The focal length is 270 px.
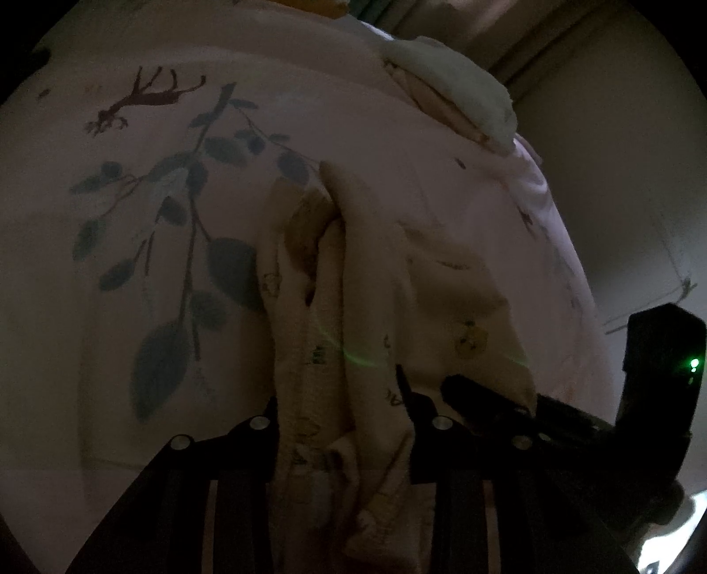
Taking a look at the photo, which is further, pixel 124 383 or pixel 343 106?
pixel 343 106

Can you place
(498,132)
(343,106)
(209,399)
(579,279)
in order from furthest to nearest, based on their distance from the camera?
(579,279) → (498,132) → (343,106) → (209,399)

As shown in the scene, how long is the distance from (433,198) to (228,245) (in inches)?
8.07

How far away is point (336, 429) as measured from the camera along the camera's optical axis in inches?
3.12

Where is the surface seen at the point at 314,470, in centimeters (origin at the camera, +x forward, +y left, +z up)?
(7.0, 1.1, -5.2)

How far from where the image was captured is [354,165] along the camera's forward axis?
209 millimetres

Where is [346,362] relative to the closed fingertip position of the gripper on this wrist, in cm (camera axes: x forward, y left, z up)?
(-4.7, 0.1, 1.5)

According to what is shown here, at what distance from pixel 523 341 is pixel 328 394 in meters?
0.231

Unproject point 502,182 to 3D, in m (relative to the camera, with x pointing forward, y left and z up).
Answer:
(0.411, -0.282, 0.219)

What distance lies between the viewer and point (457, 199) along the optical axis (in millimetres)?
279

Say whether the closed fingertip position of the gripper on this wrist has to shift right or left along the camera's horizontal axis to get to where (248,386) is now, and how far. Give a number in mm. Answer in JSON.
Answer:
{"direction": "left", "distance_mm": 42}

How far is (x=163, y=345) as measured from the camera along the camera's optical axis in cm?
9.2

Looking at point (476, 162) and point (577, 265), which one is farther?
point (577, 265)

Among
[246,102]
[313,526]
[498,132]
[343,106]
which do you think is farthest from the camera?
[498,132]

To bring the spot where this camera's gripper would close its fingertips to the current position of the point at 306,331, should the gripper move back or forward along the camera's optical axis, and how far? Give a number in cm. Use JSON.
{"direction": "back", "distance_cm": 4.0}

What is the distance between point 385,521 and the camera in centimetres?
6.3

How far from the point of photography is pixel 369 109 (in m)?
0.277

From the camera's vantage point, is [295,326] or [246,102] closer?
[295,326]

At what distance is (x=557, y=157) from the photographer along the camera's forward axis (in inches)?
31.56

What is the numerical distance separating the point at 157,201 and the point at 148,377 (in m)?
0.093

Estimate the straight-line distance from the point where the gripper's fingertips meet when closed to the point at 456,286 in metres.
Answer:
0.080

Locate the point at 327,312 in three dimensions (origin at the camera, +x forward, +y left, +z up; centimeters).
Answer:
(8.9, 0.7, -0.4)

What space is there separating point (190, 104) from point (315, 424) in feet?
0.808

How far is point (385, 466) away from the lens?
72 millimetres

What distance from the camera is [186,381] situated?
9.1cm

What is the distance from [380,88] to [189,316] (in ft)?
1.374
